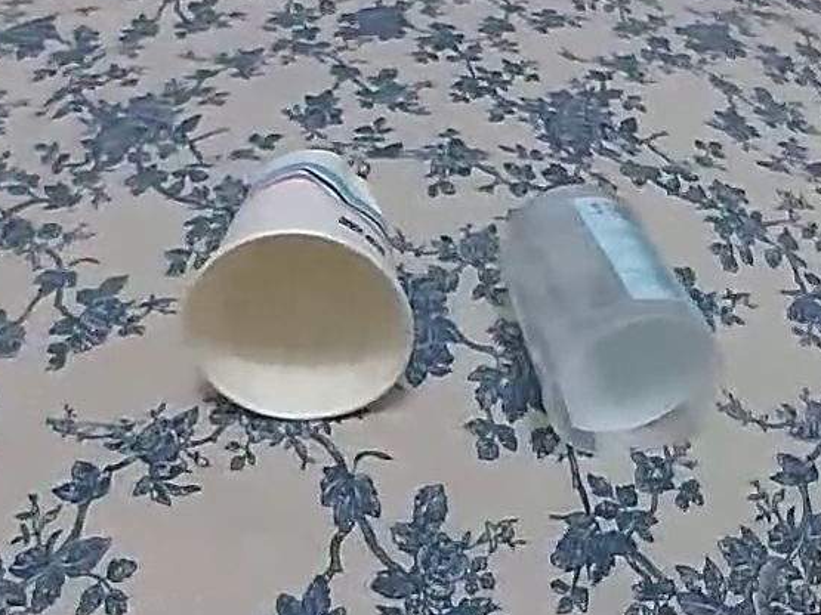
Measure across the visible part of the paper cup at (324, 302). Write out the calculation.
Actual size ≈ 6.8 cm
Edges: (222, 242), (411, 354)
Apparent size = √((411 − 222)² + (354 − 242)²) = 220 px
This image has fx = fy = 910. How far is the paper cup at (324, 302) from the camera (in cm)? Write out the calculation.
Depth = focal length × actual size / apparent size = 910 × 6.8 / 220 = 28.1 cm
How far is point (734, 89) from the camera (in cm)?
51.2
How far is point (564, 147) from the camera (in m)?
0.443
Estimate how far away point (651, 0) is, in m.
0.624
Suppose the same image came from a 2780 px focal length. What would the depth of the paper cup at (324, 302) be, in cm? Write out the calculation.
Depth = focal length × actual size / apparent size = 2780 × 6.8 / 220 = 85.9 cm
